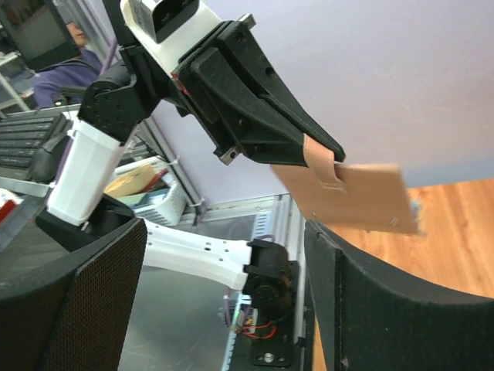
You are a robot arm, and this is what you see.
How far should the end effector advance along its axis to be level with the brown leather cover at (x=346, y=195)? About 7.5 cm, forward only.
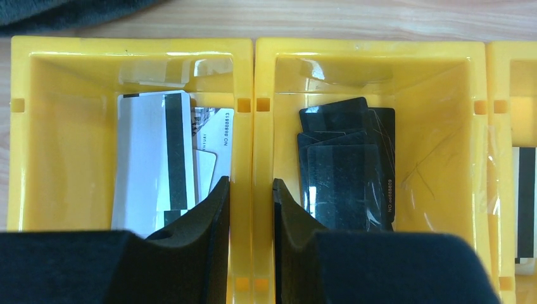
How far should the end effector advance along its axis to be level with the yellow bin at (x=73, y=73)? About 5.4 cm, forward only.
